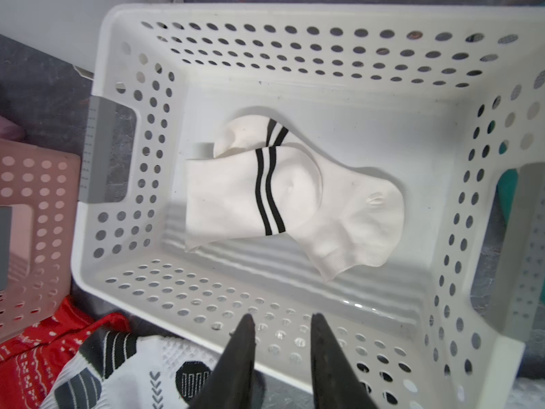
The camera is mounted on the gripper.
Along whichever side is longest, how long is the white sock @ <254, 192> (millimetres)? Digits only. 131
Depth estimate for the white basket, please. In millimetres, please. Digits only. 190
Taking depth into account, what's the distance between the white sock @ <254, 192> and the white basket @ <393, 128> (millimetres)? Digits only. 129
